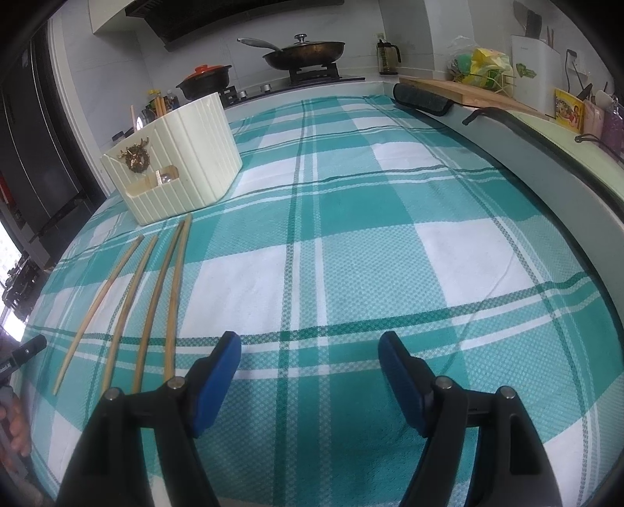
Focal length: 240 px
camera-nearest of point (163, 203) and point (356, 121):
Point (163, 203).
closest to lens, point (288, 435) or point (296, 218):
Point (288, 435).
point (268, 362) depth from viewpoint:
5 inches.
depth of point (152, 110):
32 inches.
estimated depth of point (183, 391):
3 inches.
